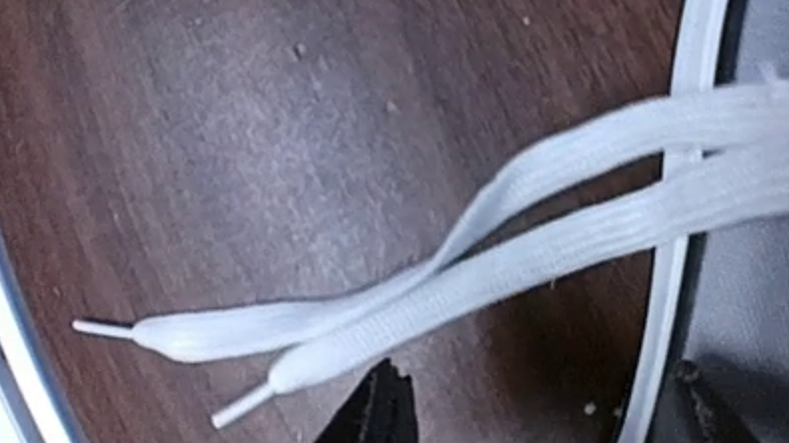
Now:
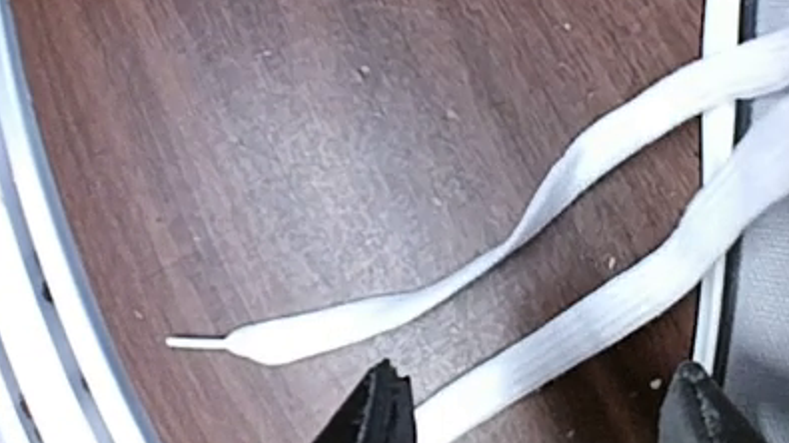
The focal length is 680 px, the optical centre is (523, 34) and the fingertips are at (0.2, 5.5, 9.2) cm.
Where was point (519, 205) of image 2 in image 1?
[457, 211]
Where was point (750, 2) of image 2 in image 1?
[733, 27]
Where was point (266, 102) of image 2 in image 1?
[194, 75]
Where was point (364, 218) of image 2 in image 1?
[292, 212]
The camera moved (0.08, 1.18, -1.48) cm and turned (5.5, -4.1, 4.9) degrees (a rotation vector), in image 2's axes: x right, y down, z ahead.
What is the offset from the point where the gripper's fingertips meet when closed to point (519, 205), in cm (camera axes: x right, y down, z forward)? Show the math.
In image 1: (457, 211)
Lens distortion: small
Corrected for the turn = (457, 211) rotated by (-5.5, 4.1, -4.9) degrees = (523, 285)
Shift in y = 285 - 205 = 80 px
Pixels from centre = 285 - 34 = 251 px
Depth = (focal length · move down - pixels from centre · move ahead) / shift = (680 · 1.18 - 251 · (-1.48)) / 80 = (802.4 - (-371.48)) / 80 = 1173.88 / 80 = 14.7 cm
Right of the camera = (x - centre x) · depth / focal length = (519 - 523) · 14.7 / 680 = -0.1 cm
Down from the camera = (y - centre y) · depth / focal length = (205 - 34) · 14.7 / 680 = 3.7 cm
From the fingertips = (right, down, depth) - fingertips = (-0.1, 3.7, 14.7) - (0.2, 5.5, 9.2) = (-0.3, -1.8, 5.5) cm
Would closing now pinch that exact spot? no
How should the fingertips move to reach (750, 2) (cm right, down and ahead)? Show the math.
In image 1: (733, 27)
Lens distortion: small
Corrected for the turn = (733, 27) rotated by (-5.5, 4.1, -4.9) degrees = (790, 72)
Shift in y = 72 - 2 = 70 px
Pixels from centre = 72 - 34 = 38 px
Depth = (focal length · move down - pixels from centre · move ahead) / shift = (680 · 1.18 - 38 · (-1.48)) / 70 = (802.4 - (-56.24)) / 70 = 858.64 / 70 = 12.3 cm
Right of the camera ≈ 4.3 cm
Down from the camera ≈ -0.6 cm
From the fingertips = (right, down, depth) - fingertips = (4.3, -0.6, 12.3) - (0.2, 5.5, 9.2) = (4.1, -6.1, 3.1) cm
Would closing now pinch that exact spot? no
